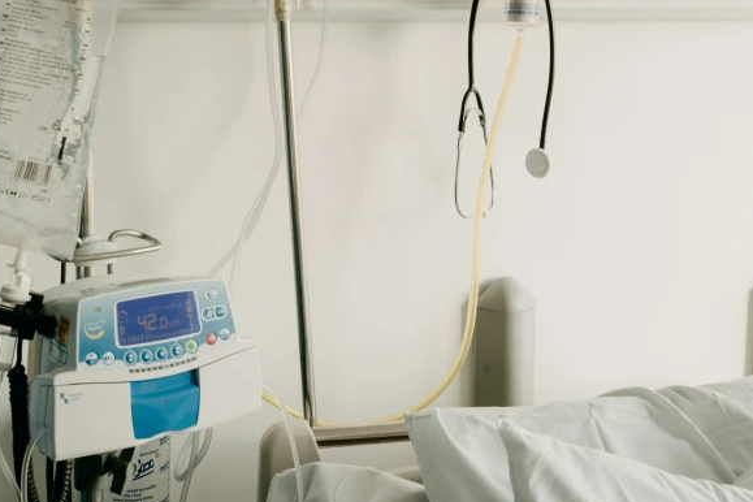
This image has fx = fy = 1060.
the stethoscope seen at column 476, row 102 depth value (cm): 145.5
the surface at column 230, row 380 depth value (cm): 106.4
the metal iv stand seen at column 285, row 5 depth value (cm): 123.4
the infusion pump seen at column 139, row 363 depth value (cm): 103.0
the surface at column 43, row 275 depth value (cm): 140.5
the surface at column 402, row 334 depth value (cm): 149.5
